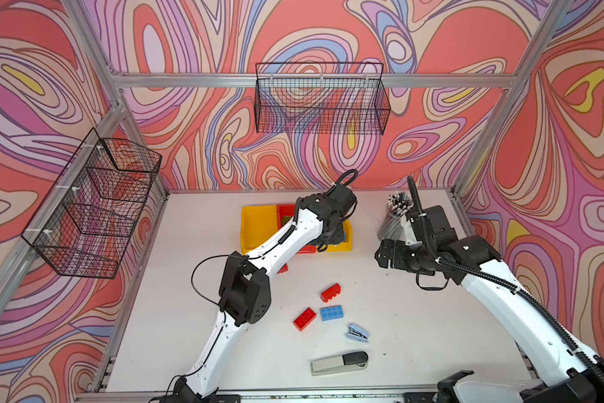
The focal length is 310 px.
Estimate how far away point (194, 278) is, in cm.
58.4
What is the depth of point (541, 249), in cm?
84.5
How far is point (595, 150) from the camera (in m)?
0.696
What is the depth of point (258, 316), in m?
0.619
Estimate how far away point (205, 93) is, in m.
0.981
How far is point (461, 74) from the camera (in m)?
0.945
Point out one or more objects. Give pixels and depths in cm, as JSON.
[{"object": "blue lego brick", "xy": [326, 313], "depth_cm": 89.6}, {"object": "red lego brick", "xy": [302, 322], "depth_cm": 88.6}, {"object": "grey black stapler", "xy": [350, 361], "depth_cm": 77.7}]
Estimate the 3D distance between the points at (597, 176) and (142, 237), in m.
1.322
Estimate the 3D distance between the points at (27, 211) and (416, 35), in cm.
105.3
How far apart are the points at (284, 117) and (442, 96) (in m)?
0.521
